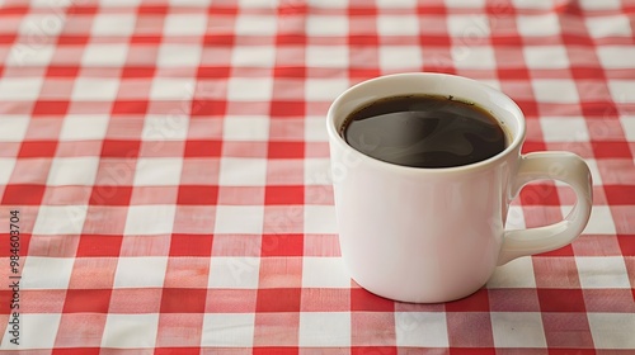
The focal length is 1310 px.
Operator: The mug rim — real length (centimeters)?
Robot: Judging from the image, the mug rim is about 8.4 centimeters long.
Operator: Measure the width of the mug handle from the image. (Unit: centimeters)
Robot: The mug handle is approximately 3.6 centimeters in width.
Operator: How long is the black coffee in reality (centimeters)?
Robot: A ruler laid along the black coffee would read about 7.0 centimeters.
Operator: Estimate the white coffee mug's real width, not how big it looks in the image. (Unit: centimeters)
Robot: The white coffee mug is approximately 9.6 centimeters in width.
